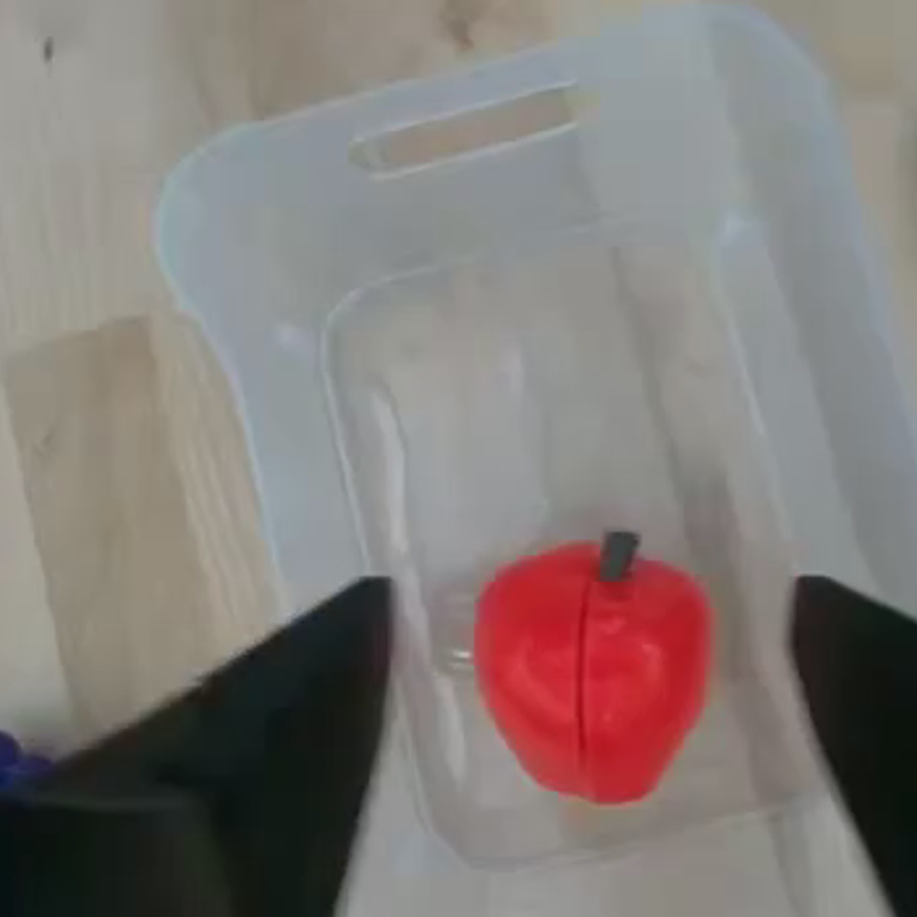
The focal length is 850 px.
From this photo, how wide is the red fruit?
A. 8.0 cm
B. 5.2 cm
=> B. 5.2 cm
